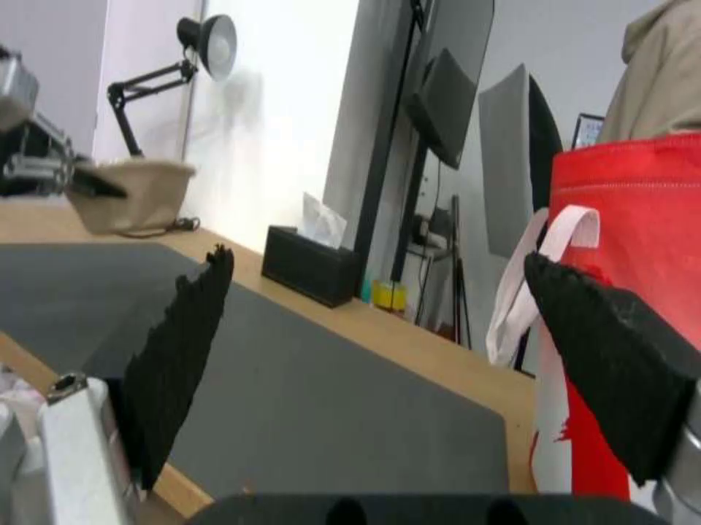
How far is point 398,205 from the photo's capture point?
1.56m

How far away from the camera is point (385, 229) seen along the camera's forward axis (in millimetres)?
1486

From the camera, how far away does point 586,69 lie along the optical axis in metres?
2.60

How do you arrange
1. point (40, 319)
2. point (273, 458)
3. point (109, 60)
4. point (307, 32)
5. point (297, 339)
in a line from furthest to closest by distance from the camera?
point (109, 60), point (307, 32), point (297, 339), point (40, 319), point (273, 458)

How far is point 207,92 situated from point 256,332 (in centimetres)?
81.8

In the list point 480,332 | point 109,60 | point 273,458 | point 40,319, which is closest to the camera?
point 273,458

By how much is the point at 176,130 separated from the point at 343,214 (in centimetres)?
58.5

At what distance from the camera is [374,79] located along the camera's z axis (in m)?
1.07

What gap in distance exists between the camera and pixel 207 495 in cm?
29.7

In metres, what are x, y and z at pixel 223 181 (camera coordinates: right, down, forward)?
(-0.413, -0.195, 1.122)

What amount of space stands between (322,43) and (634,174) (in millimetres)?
877

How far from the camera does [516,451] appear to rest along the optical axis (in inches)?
19.25

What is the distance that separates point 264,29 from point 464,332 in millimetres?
2477

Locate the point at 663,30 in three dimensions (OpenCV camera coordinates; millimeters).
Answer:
(786, -443, 891)

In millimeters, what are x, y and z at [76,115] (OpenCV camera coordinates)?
(-960, -384, 1211)

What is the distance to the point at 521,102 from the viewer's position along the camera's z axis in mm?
1582

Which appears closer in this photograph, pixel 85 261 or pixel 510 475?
pixel 510 475

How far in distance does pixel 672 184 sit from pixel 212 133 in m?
1.15

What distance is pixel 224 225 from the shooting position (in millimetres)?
1129

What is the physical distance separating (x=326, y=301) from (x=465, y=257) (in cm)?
241.8

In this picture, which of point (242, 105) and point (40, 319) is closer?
point (40, 319)

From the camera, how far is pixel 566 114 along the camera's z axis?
2.67m
